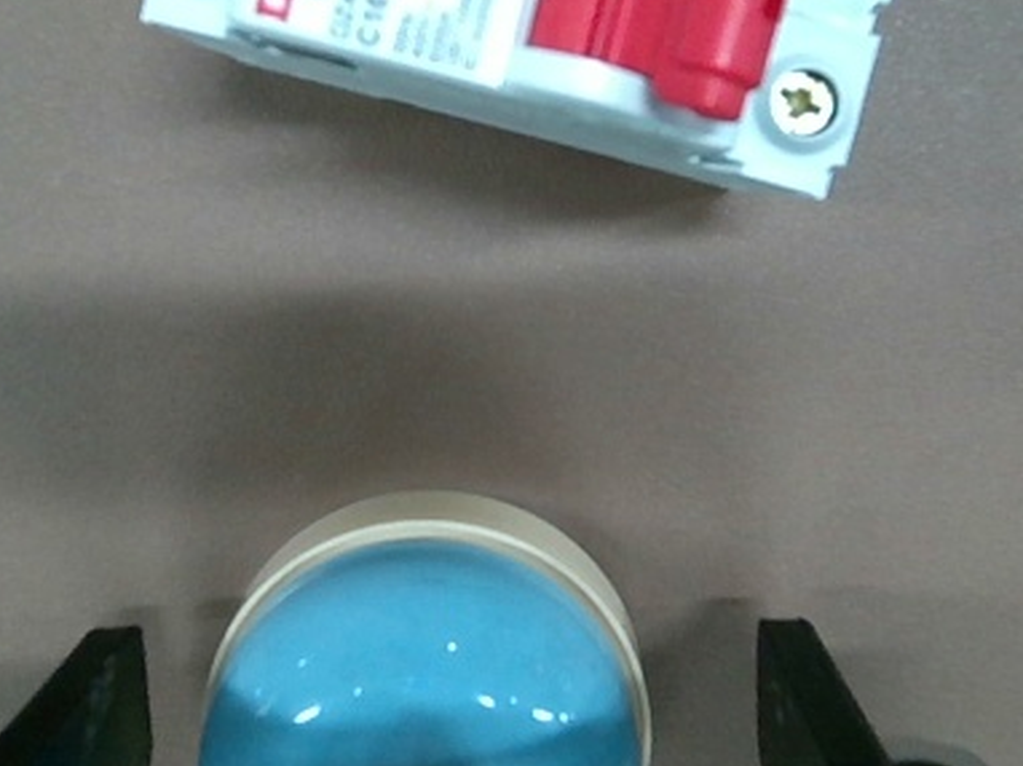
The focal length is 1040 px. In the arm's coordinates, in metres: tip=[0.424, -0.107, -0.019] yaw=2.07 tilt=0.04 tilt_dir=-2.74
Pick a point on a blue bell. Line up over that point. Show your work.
Blue bell: pixel (427, 705)
Where the gripper would land: (452, 643)
Error right in the image ≈ -0.001 m
Error up in the image ≈ 0.011 m, ignoring height (the point only appears below the landing spot because of the viewpoint)
Image right, in the arm's axes = (cos(yaw), sin(yaw)) = (cos(2.07), sin(2.07)) = (-0.479, 0.878)
Image up, in the arm's axes = (-sin(yaw), cos(yaw)) = (-0.878, -0.479)
Move = error right × image right + error up × image up = -0.001 × (-0.479, 0.878) + 0.011 × (-0.878, -0.479) = (-0.009, -0.006) m
Goal = tip + move = (0.424, -0.107) + (-0.009, -0.006) = (0.415, -0.113) m
Length of the move = √((-0.009)² + (-0.006)²) = 0.011 m
Lined up before moving (within 0.02 m)? 0.011 < 0.02, so yes
